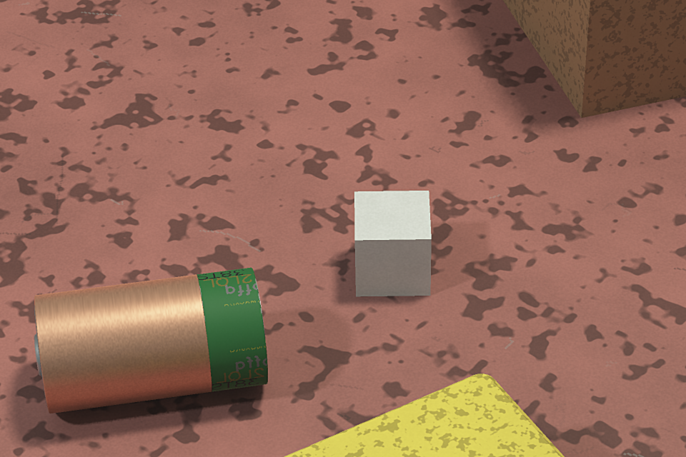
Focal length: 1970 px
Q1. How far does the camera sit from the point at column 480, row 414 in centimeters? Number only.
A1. 49.7

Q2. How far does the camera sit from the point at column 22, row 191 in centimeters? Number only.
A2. 62.3

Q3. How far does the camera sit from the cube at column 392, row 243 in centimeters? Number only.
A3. 56.9

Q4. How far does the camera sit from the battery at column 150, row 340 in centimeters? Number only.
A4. 53.0

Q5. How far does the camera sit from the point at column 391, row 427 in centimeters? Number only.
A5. 49.4

